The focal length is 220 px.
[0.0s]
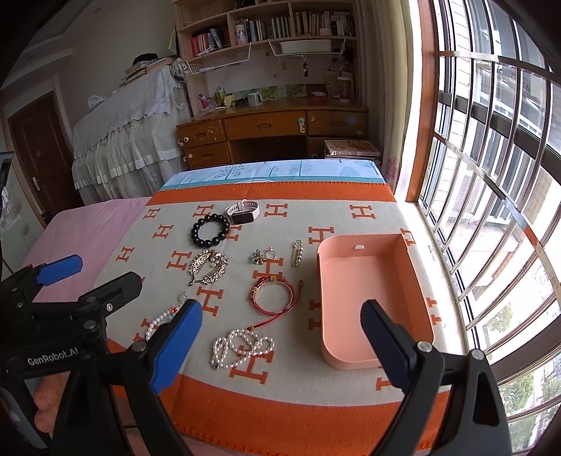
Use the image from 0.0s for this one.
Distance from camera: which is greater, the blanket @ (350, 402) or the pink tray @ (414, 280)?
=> the pink tray
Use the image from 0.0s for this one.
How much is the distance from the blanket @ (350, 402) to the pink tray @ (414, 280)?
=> roughly 0.169 m
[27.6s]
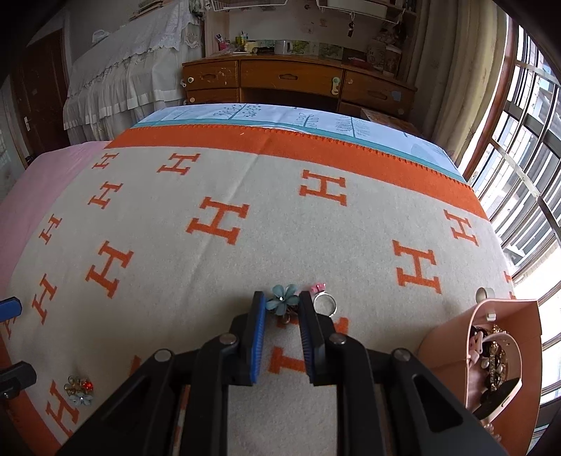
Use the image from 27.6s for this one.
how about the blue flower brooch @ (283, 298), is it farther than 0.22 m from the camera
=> no
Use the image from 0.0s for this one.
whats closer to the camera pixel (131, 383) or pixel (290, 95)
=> That would be pixel (131, 383).
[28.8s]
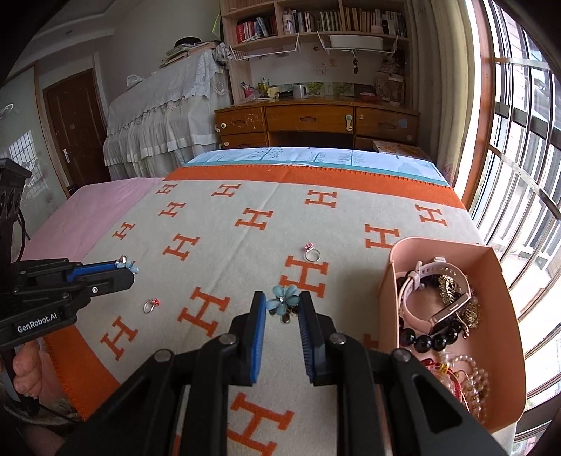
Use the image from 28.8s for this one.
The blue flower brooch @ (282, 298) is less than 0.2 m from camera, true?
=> yes
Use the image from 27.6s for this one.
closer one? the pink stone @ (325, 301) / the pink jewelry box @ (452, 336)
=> The pink jewelry box, it seems.
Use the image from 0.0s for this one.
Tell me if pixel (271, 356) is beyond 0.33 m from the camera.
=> no
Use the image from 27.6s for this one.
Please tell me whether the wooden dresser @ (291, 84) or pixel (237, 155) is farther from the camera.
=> The wooden dresser @ (291, 84) is the more distant one.
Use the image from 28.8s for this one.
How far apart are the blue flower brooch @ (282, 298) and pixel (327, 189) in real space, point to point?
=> approx 0.260 m
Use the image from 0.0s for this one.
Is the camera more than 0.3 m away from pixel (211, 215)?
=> yes
